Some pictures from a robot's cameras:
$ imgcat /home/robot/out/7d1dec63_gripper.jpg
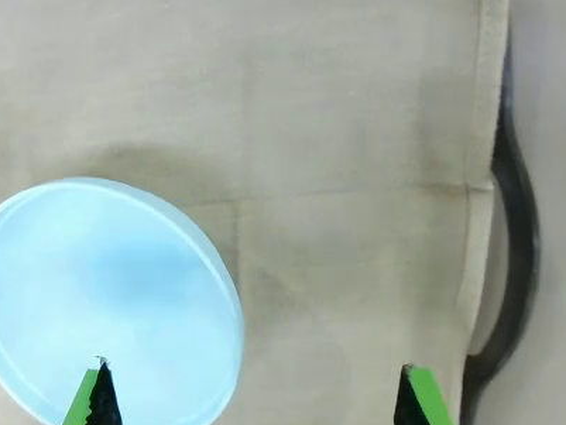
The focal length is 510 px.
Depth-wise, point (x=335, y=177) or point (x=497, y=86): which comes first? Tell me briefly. Closer: point (x=497, y=86)
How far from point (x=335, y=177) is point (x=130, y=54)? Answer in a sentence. I'd say 96 millimetres.
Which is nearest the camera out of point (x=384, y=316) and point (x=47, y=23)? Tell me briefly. Point (x=47, y=23), it seems.
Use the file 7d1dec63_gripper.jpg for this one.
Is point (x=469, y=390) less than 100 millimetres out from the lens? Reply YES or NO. NO
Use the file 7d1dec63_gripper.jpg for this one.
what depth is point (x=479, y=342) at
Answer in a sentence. I'd say 213 millimetres.
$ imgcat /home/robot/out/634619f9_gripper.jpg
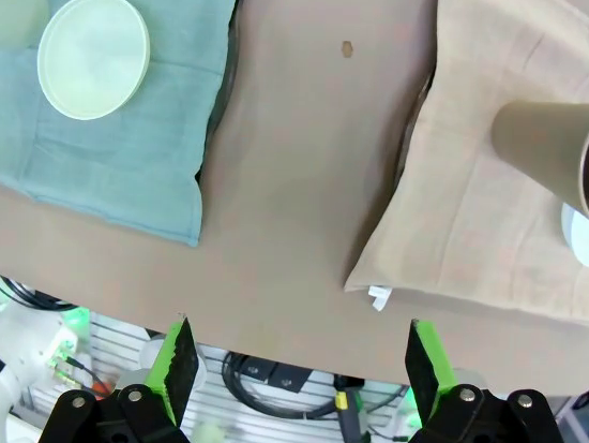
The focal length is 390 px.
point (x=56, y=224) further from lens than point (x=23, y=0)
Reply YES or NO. YES
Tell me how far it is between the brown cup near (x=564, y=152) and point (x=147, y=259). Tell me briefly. About 405 millimetres.
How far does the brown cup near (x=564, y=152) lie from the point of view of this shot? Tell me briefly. Somewhere near 213 millimetres.
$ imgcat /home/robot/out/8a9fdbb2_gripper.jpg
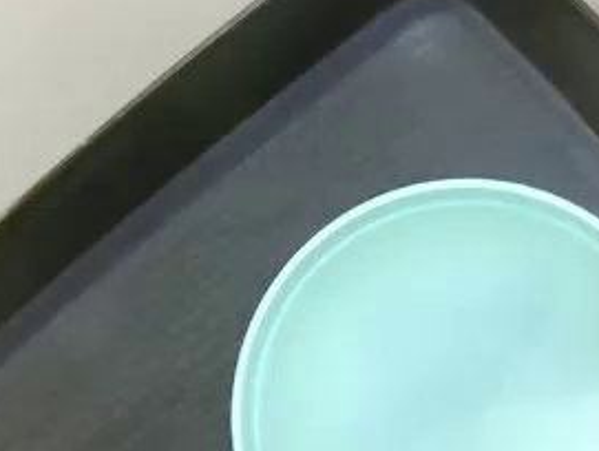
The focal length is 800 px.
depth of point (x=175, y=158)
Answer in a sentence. Its depth is about 272 millimetres.
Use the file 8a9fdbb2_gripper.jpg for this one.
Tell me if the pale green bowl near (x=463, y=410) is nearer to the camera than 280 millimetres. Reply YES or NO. YES
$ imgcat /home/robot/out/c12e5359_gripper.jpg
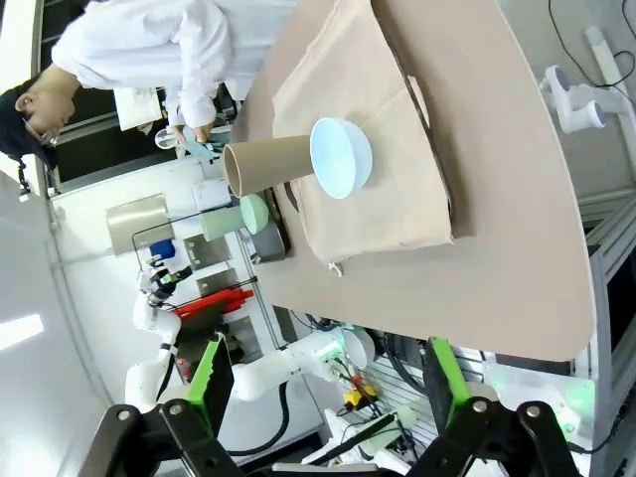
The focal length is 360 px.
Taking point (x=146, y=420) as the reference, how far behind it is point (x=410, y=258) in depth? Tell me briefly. Roughly 408 millimetres farther from the camera.
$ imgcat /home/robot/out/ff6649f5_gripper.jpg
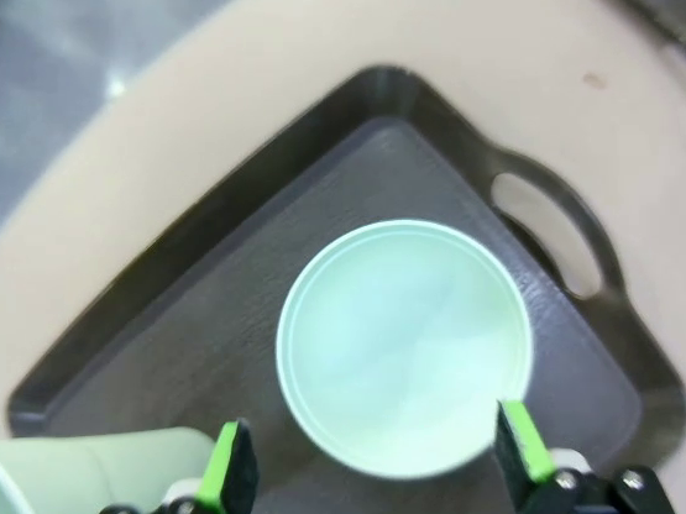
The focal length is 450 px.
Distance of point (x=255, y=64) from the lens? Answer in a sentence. I'd estimate 301 millimetres.
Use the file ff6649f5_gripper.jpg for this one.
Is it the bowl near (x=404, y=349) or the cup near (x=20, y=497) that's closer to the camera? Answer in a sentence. The cup is nearer the lens.
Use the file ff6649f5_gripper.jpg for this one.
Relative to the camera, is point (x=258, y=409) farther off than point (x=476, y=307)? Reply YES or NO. YES
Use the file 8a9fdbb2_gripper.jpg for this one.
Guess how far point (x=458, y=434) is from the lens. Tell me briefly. Close to 220 millimetres.
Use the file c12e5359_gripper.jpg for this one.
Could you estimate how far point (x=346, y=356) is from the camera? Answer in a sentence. It's roughly 1161 millimetres from the lens.
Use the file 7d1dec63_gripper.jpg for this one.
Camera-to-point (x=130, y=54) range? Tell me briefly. Estimated at 193 millimetres.
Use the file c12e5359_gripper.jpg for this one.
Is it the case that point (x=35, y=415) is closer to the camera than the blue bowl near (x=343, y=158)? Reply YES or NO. NO
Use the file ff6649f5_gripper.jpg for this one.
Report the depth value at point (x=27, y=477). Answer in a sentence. Its depth is about 111 millimetres.
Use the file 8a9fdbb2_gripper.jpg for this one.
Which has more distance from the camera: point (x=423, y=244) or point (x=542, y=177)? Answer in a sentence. The more distant is point (x=542, y=177).
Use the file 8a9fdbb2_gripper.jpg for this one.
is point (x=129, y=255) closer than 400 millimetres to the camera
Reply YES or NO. YES
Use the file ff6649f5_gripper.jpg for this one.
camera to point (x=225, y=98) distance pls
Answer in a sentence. The camera is 301 millimetres from point (x=225, y=98).
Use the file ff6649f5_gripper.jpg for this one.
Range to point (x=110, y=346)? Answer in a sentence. I'd estimate 284 millimetres.
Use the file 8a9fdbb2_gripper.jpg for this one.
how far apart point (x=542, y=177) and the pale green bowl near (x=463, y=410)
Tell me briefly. Best guess: 77 millimetres.
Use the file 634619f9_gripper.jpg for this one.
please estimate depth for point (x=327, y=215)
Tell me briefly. Approximately 386 millimetres.
